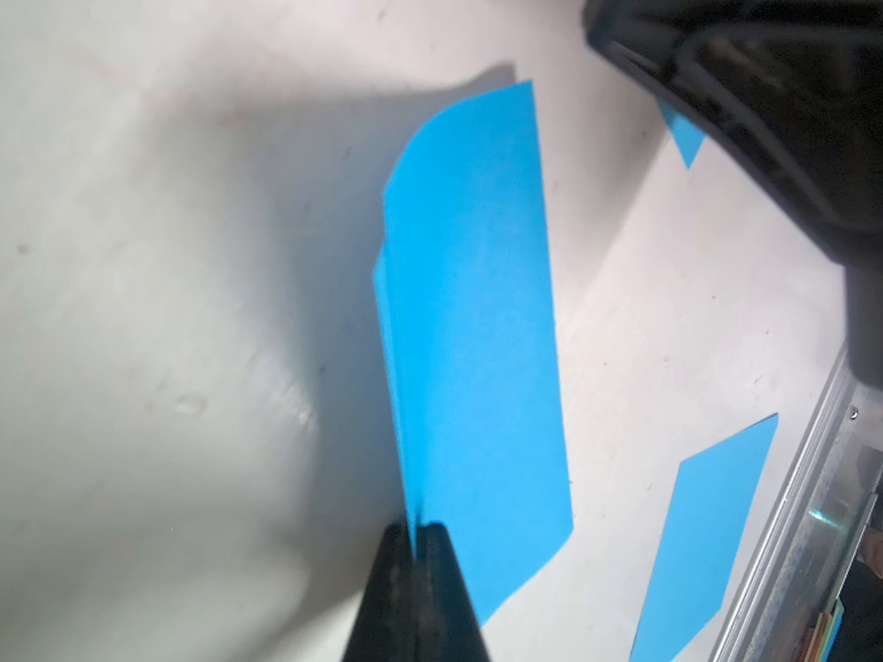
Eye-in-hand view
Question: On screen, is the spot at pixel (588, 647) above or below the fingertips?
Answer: below

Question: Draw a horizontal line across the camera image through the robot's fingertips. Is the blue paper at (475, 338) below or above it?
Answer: above

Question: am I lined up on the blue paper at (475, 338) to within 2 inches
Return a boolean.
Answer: true

